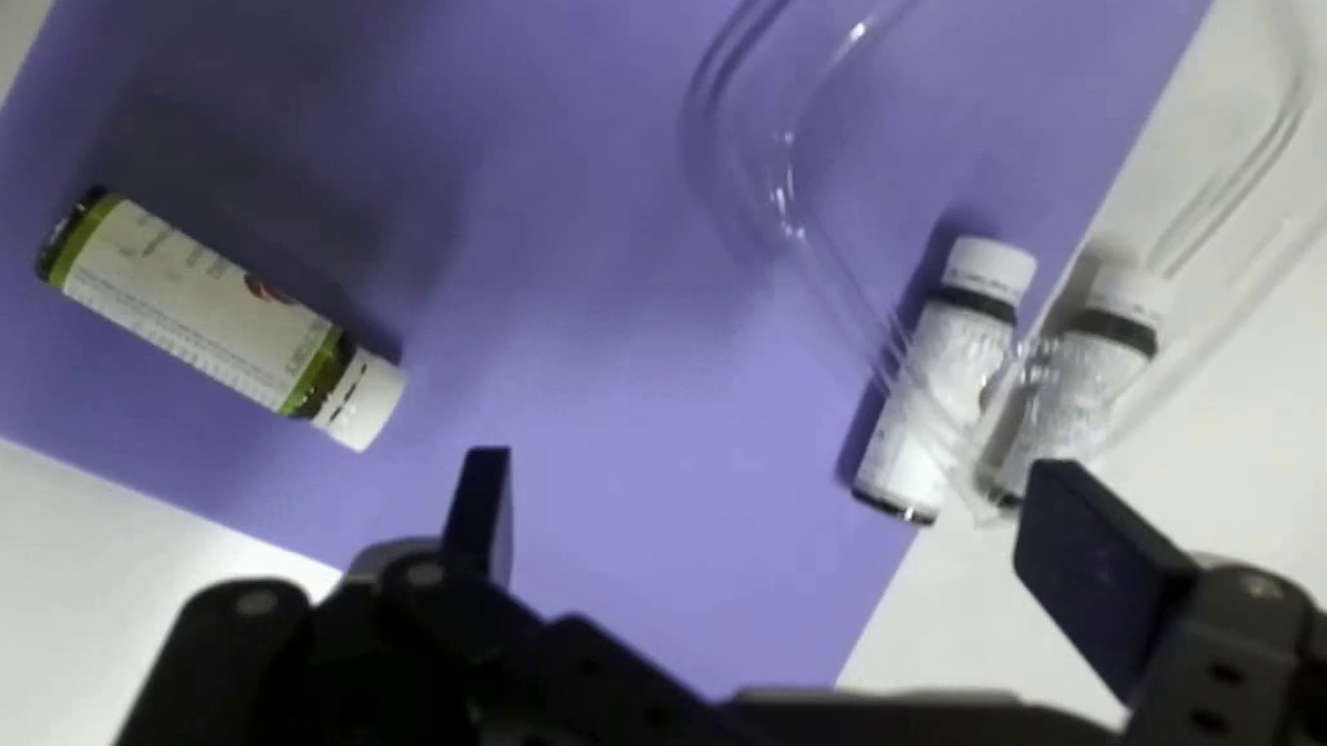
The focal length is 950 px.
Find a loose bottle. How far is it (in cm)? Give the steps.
Position in the image: (219, 313)
Endpoints: (196, 369), (251, 274)
Size in the image = sqrt((251 - 196)^2 + (369 - 274)^2) = 110 px
Real size ≈ 2.4 cm
Distance from the camera = focal length * real size / size in the image = 950 * 2.4 / 110 = 20.7 cm
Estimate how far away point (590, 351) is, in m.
0.248
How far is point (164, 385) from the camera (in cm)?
22.4
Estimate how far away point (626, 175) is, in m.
0.243
